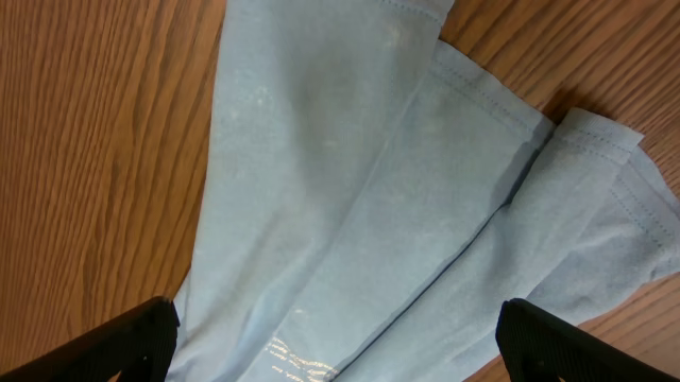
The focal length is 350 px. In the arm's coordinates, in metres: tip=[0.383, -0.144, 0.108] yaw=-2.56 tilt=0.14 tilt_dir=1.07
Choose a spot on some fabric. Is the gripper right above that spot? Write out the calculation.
Fabric: pixel (380, 224)
Going straight down, the gripper lands at: (362, 158)
Gap right in the image ≈ 0.012 m
Gap up in the image ≈ -0.044 m
Image right, in the arm's axes = (cos(yaw), sin(yaw)) = (cos(-2.56), sin(-2.56)) = (-0.836, -0.549)
Image up, in the arm's axes = (-sin(yaw), cos(yaw)) = (0.549, -0.836)
Move = gap right × image right + gap up × image up = 0.012 × (-0.836, -0.549) + (-0.044) × (0.549, -0.836) = (-0.034, 0.030) m
New position = tip + move = (0.383, -0.144) + (-0.034, 0.030) = (0.349, -0.114) m
Length of the move = √((-0.034)² + 0.030²) = 0.045 m
Lined up (within 0.02 m)? 0.045 ≥ 0.02, so no
